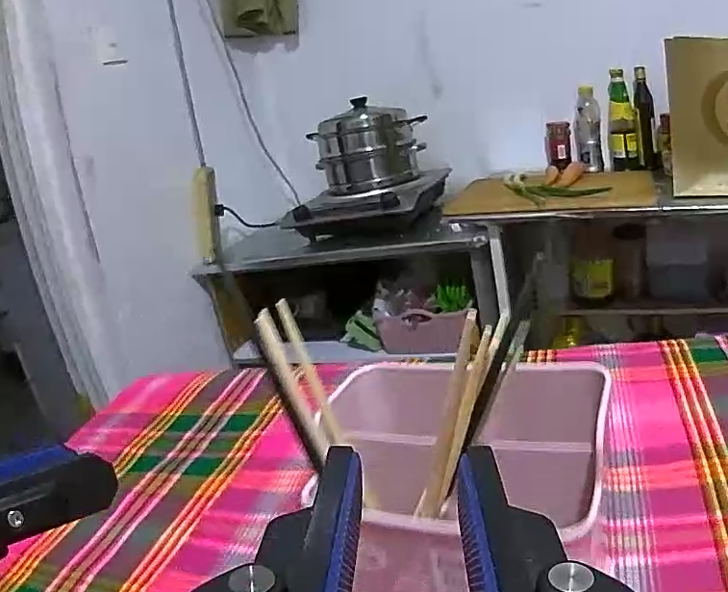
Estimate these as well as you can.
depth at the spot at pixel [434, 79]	1536mm
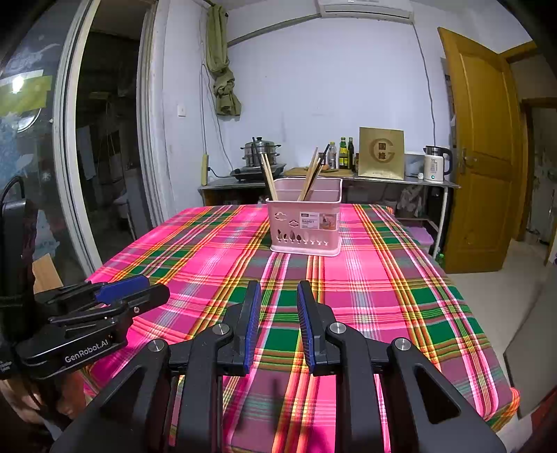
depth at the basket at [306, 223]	404mm
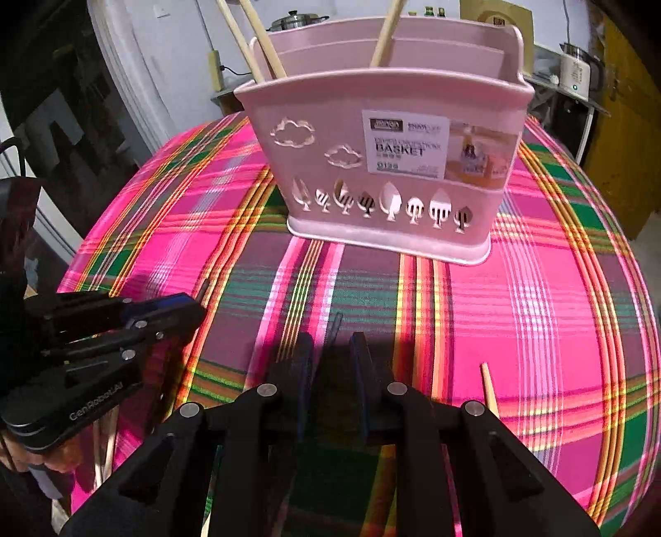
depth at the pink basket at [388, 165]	111mm
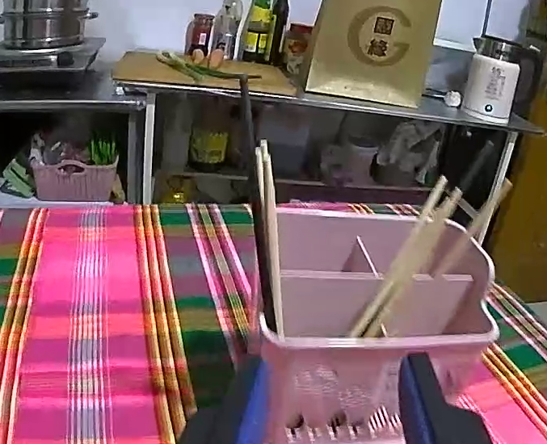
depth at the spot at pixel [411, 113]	1190mm
